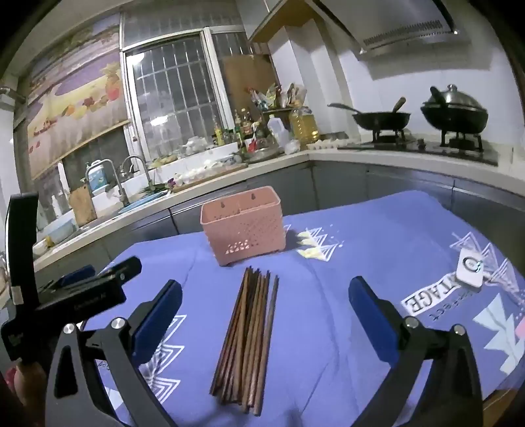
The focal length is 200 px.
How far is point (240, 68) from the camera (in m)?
1.28
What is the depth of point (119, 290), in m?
0.11
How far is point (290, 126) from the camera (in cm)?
127.3
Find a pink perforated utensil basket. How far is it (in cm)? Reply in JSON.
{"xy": [241, 224], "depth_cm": 39.6}
